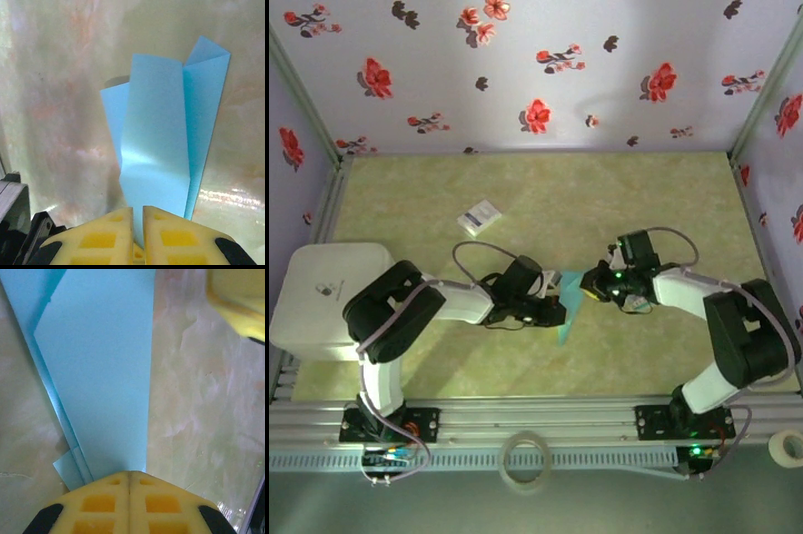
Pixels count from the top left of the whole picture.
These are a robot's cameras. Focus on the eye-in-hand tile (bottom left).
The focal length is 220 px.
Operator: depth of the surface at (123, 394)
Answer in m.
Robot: 0.085 m.
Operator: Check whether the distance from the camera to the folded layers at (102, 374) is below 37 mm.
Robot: Nope.
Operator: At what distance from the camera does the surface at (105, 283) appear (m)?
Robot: 0.072 m.
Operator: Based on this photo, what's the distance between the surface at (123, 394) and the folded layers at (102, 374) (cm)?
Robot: 1.3 cm.
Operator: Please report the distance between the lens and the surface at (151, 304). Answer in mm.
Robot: 95 mm.
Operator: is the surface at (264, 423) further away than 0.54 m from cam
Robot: Nope.
